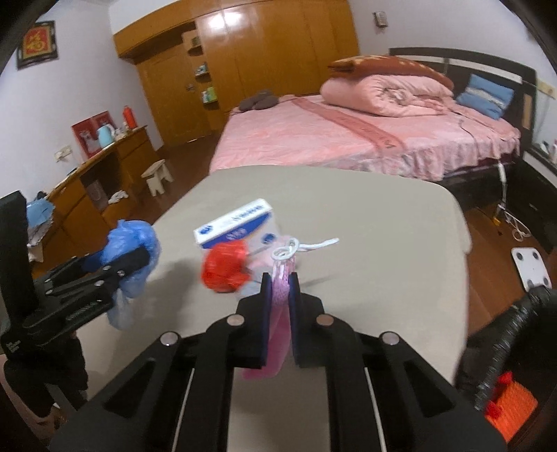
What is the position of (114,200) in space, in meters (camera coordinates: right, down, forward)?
(-1.350, -0.223, 1.355)

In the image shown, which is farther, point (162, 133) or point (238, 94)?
point (162, 133)

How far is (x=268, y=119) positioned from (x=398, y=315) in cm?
124.8

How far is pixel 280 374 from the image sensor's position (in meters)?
0.164

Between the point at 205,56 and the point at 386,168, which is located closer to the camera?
the point at 386,168

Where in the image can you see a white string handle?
(296, 249)

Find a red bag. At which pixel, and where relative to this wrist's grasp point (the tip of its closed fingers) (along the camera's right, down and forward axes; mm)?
(225, 266), offset (-58, 4, 89)

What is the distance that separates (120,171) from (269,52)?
2467mm

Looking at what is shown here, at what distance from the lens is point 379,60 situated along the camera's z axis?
72.2 centimetres

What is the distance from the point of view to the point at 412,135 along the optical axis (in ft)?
2.237

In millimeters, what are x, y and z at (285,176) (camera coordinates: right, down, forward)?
(13, -107, 436)

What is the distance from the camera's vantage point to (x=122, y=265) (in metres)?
0.137

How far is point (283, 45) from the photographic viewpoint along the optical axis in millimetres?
2201

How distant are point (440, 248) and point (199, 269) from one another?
1.107ft

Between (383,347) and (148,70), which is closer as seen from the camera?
(383,347)

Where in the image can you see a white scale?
[531, 264]

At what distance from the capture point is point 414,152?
0.657 metres

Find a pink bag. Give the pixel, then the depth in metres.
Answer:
[280, 296], 0.114 metres

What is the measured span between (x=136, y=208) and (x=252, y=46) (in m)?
2.598

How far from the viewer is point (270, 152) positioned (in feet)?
2.377

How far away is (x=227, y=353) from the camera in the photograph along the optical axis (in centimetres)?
6.3
